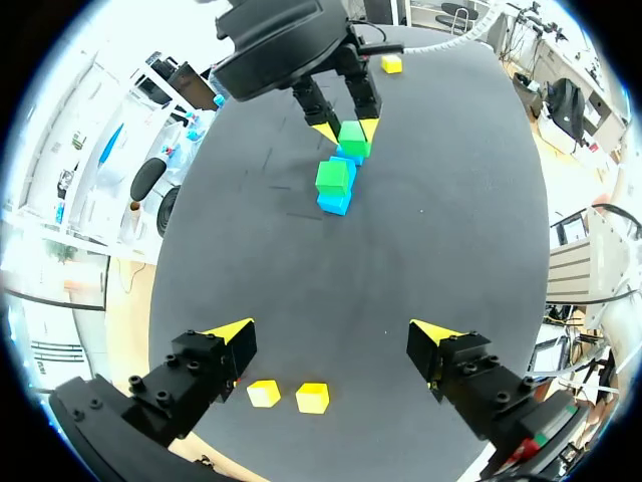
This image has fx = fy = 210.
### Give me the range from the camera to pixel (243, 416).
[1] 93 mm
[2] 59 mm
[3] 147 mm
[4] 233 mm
[4]

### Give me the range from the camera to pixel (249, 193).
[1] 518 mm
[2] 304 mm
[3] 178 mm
[2]

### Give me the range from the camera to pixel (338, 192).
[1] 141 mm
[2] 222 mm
[2]

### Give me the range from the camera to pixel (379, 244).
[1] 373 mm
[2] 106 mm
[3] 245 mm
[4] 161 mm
[3]

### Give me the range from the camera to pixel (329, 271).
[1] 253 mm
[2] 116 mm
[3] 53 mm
[1]

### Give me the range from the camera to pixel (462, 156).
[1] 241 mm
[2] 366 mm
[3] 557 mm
[1]

